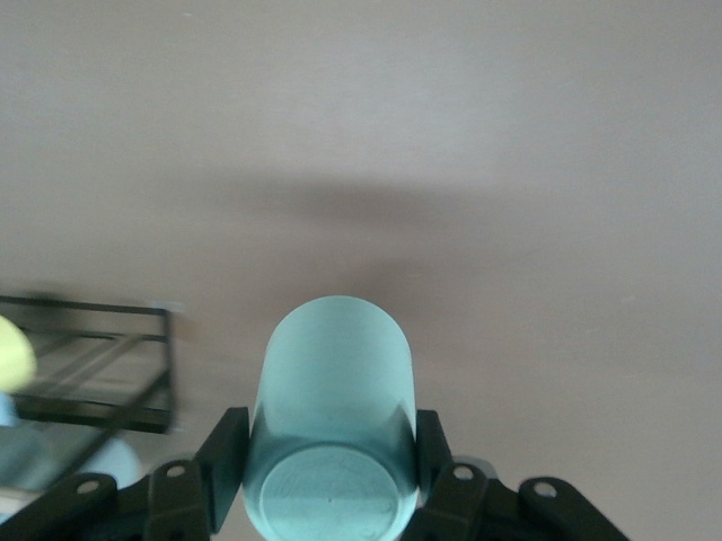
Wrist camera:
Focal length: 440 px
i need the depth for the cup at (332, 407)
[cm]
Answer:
13.9
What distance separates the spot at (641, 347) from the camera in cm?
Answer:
40.7
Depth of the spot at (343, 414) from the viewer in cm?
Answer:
13.7
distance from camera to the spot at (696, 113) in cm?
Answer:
35.1
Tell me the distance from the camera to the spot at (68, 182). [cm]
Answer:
38.4
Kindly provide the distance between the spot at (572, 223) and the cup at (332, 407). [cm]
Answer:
31.9
